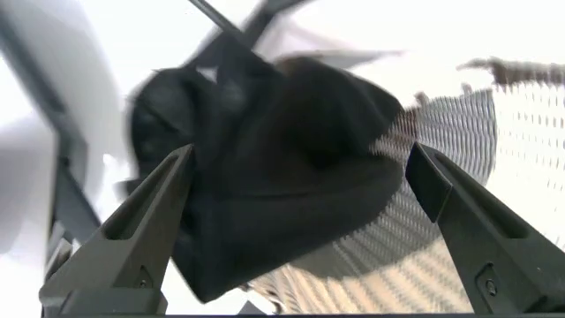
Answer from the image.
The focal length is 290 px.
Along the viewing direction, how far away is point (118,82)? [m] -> approximately 0.488 m
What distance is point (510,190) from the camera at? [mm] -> approximately 464 mm
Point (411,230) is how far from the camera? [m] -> approximately 0.503 m
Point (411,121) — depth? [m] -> approximately 0.569 m
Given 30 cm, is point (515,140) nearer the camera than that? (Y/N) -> N
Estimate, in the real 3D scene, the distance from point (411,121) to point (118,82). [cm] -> approximately 55.0 cm
